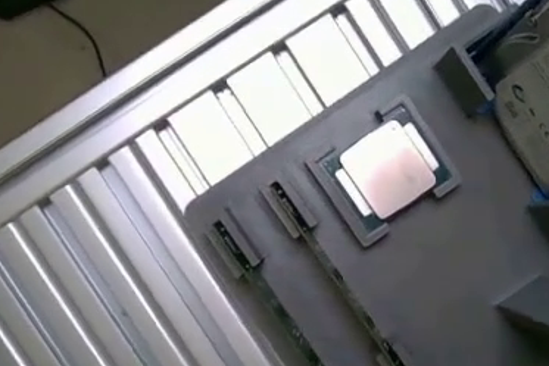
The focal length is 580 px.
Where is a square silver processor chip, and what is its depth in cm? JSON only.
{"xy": [390, 166], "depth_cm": 30.6}
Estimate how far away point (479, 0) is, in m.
0.324
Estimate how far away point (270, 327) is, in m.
0.329
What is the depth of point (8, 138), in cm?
117.5
